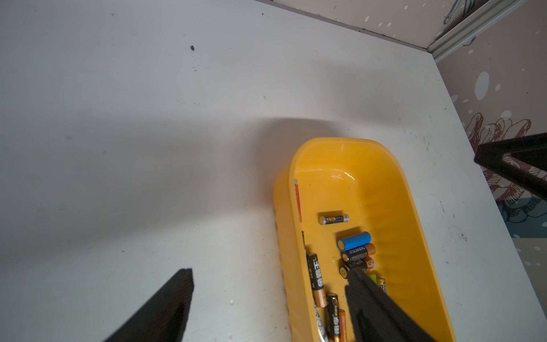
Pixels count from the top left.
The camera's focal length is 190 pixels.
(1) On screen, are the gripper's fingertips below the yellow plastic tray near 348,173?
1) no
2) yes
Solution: 2) yes
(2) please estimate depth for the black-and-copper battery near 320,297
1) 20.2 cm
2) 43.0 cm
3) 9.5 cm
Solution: 1) 20.2 cm
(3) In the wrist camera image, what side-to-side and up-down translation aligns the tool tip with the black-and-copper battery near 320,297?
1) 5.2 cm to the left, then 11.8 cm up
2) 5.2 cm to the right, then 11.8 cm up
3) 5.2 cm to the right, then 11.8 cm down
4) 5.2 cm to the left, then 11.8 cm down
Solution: 3) 5.2 cm to the right, then 11.8 cm down
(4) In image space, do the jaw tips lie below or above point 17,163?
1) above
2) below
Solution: 2) below
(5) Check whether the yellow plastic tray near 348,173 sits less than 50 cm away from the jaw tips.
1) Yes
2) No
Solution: 1) Yes
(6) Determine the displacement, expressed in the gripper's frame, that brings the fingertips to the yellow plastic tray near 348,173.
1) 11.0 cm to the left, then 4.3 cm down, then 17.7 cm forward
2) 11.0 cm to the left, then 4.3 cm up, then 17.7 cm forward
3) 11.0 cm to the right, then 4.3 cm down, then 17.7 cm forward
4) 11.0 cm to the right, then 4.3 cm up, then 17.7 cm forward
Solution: 3) 11.0 cm to the right, then 4.3 cm down, then 17.7 cm forward
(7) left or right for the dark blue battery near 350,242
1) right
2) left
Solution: 1) right
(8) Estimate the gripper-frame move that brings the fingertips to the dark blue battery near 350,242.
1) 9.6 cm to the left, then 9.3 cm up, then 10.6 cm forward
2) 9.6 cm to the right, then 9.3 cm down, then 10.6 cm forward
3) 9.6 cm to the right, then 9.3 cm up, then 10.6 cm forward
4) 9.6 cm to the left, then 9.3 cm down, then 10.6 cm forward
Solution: 2) 9.6 cm to the right, then 9.3 cm down, then 10.6 cm forward
